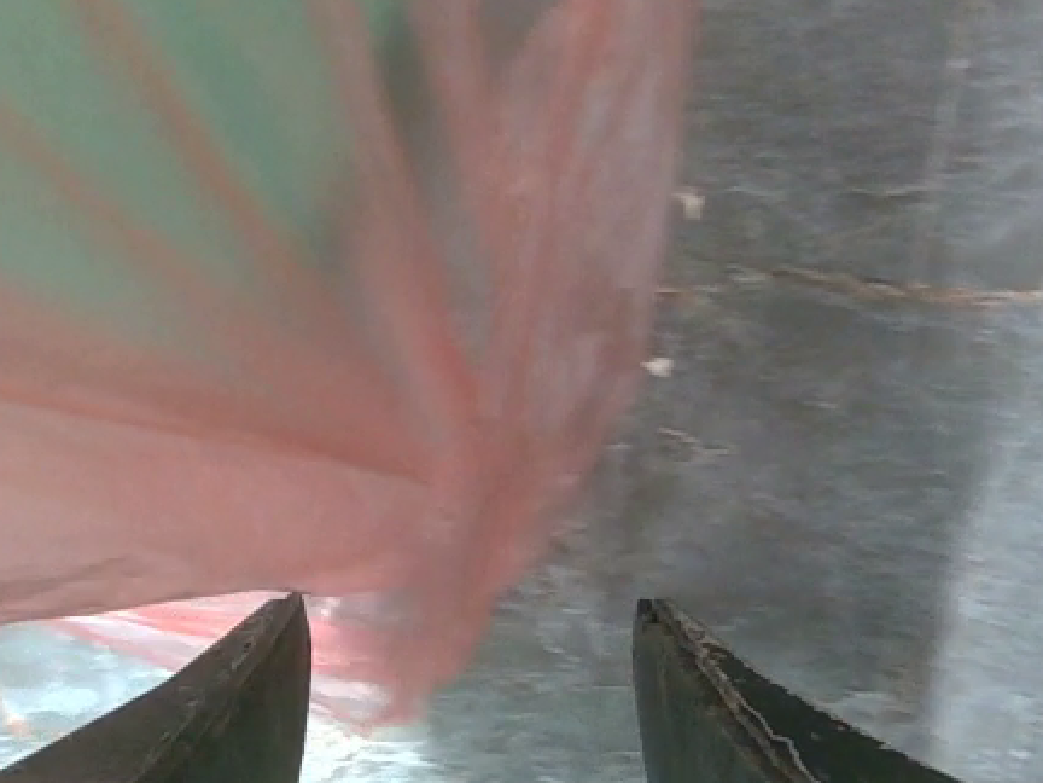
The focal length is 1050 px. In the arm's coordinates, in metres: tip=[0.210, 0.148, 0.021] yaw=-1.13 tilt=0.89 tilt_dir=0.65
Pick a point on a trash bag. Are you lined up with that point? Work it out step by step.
Trash bag: pixel (61, 259)
Going straight down, the gripper lands at: (495, 607)
Error right in the image ≈ -0.076 m
Error up in the image ≈ 0.059 m
Image right, in the arm's axes = (cos(yaw), sin(yaw)) = (cos(-1.13), sin(-1.13)) = (0.427, -0.904)
Image up, in the arm's axes = (-sin(yaw), cos(yaw)) = (0.904, 0.427)
Move = error right × image right + error up × image up = -0.076 × (0.427, -0.904) + 0.059 × (0.904, 0.427) = (0.021, 0.094) m
Target = tip + move = (0.210, 0.148) + (0.021, 0.094) = (0.231, 0.242) m
Length of the move = √(0.021² + 0.094²) = 0.096 m
Lined up (within 0.02 m)? 0.096 ≥ 0.02, so no
